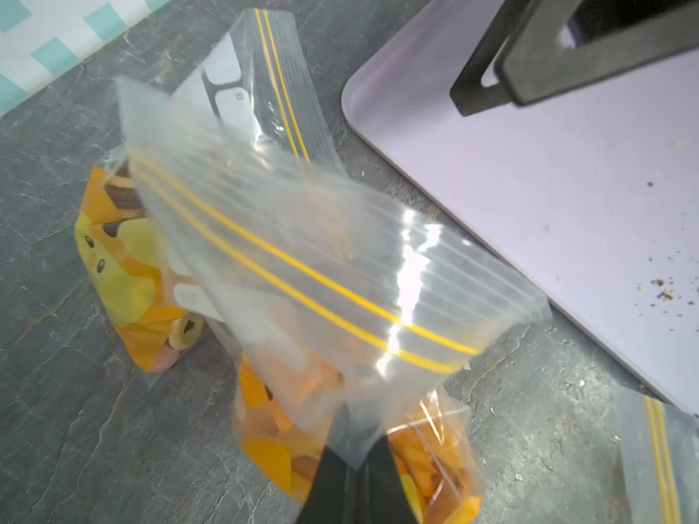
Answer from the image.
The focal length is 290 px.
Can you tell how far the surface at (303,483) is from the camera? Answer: 4.5 inches or so.
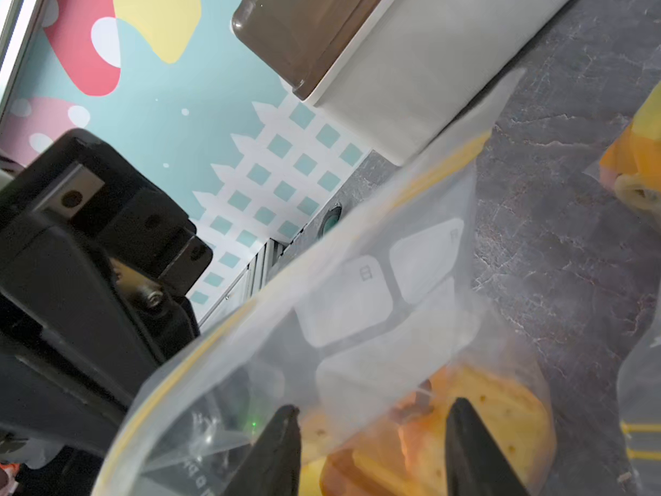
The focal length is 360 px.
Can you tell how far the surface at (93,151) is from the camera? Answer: 5.3 inches or so.
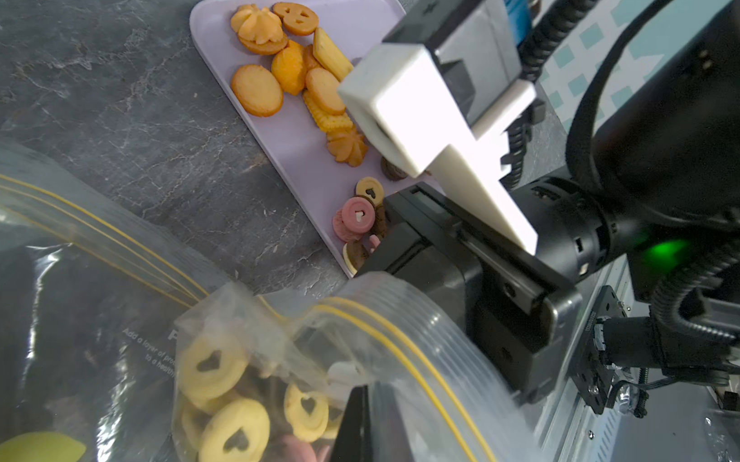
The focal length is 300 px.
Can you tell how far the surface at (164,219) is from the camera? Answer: 8.0 inches or so.
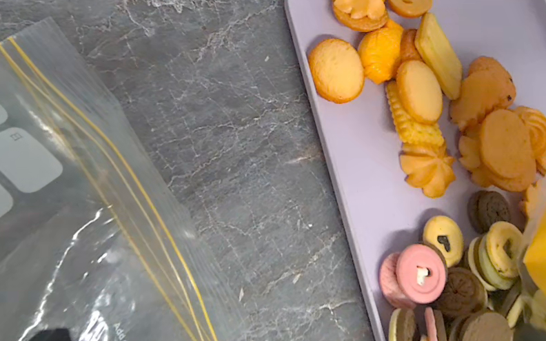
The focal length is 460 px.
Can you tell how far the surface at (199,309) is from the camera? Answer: 9.4 inches or so.
